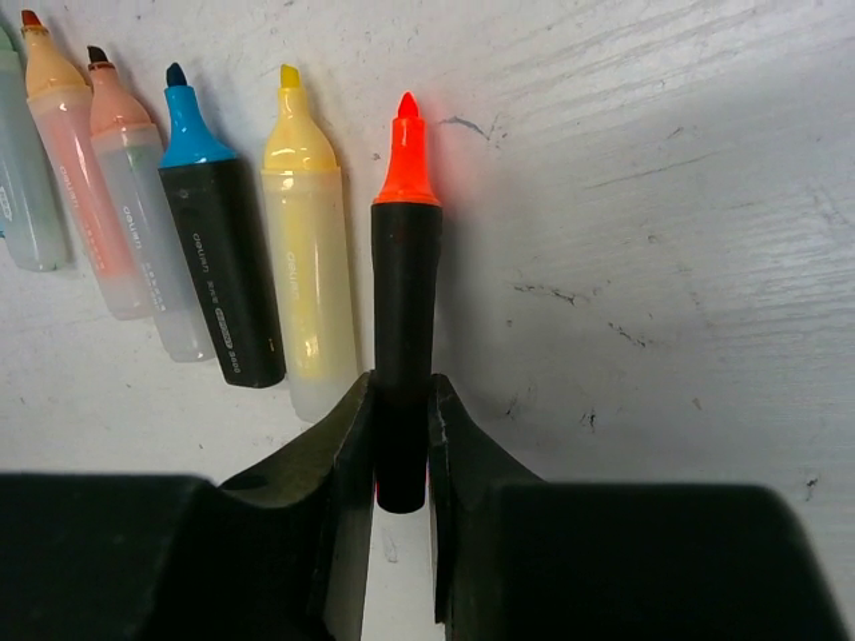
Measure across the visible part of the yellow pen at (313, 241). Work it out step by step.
True size ≈ 2.3 cm
Opposite edges: (268, 247), (346, 238)
Size in pixels = √((346 - 268)² + (247 - 238)²) = 79 px
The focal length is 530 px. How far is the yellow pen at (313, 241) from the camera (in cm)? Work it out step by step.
Distance = focal length × true size / size in pixels = 530 × 2.3 / 79 = 15.4 cm
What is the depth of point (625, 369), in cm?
13.0
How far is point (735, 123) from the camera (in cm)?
10.4
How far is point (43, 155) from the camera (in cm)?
19.4
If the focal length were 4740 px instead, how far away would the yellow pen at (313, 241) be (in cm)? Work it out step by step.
Distance = focal length × true size / size in pixels = 4740 × 2.3 / 79 = 138.0 cm
